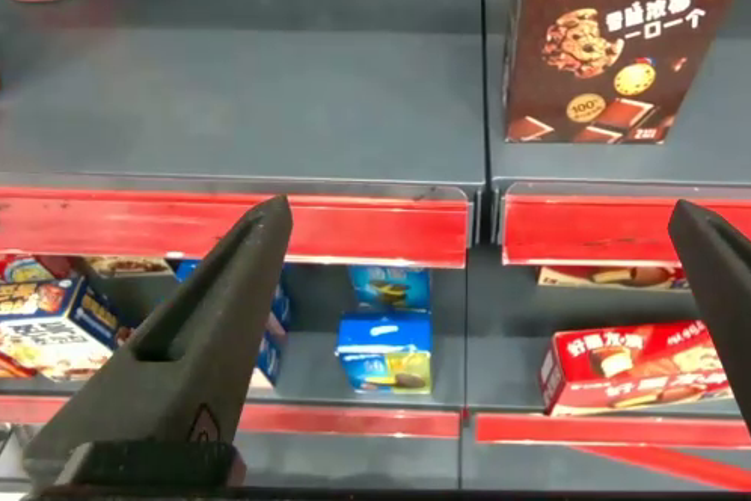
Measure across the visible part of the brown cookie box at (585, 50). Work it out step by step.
Physical size ~ 8.8 cm
Endpoints: (508, 50), (706, 50)
Apparent size = 706 - 508 = 198 px
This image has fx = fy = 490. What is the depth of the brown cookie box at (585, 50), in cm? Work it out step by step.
Distance from the camera = focal length * physical size / apparent size = 490 * 8.8 / 198 = 21.8 cm
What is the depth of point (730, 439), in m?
0.567
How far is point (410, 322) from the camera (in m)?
0.497
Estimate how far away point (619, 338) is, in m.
0.503
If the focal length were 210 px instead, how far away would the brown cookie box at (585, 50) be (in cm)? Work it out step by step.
Distance from the camera = focal length * physical size / apparent size = 210 * 8.8 / 198 = 9.3 cm
